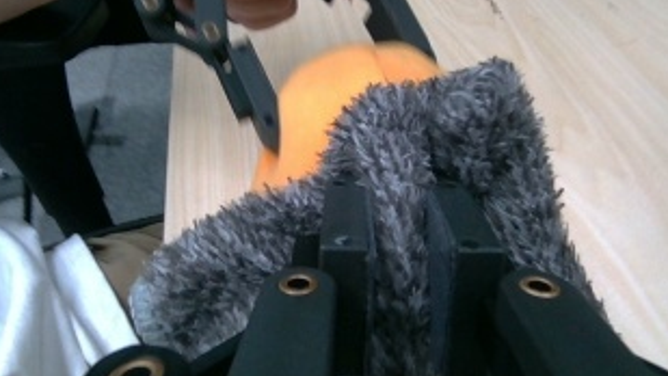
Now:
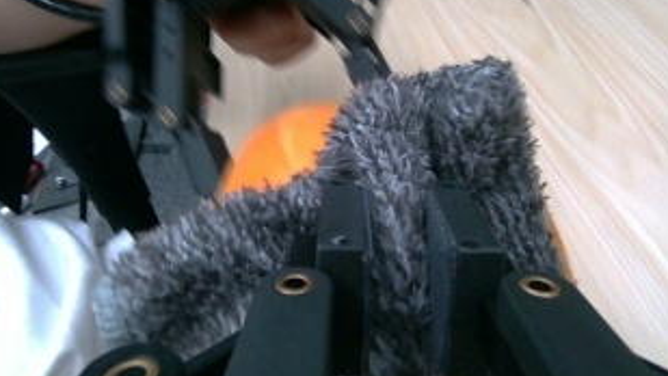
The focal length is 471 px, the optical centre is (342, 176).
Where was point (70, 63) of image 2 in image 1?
[15, 56]
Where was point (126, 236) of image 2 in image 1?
[77, 241]
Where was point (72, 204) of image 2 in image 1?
[14, 198]
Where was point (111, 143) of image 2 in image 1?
[60, 141]
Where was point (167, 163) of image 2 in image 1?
[119, 155]
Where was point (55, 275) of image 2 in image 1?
out of view
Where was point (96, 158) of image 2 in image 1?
[43, 156]
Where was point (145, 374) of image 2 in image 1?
on the gripper
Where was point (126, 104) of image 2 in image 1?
moved
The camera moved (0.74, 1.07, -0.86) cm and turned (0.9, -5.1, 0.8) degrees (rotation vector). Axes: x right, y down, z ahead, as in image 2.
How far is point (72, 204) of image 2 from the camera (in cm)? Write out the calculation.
Same point in image 1: (14, 198)
Lens distortion: small
Corrected for the turn = (14, 198) rotated by (-0.9, 5.1, -0.8) degrees = (73, 208)
Shift in y = 208 − 204 = 4 px, too small to triangulate
Depth ≈ 131.7 cm
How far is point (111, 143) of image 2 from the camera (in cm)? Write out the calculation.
Same point in image 1: (60, 141)
Lens distortion: small
Corrected for the turn = (60, 141) rotated by (-0.9, 5.1, -0.8) degrees = (114, 153)
Shift in y = 153 − 143 = 10 px
Pixels from centre = 153 − 176 = -23 px
Depth = (focal length × move down − pixels from centre × move ahead) ÷ shift = (471 × 1.07 − (-23) × (-0.86)) ÷ 10 = (503.97 − 19.78) ÷ 10 = 484.19 ÷ 10 = 48.4 cm
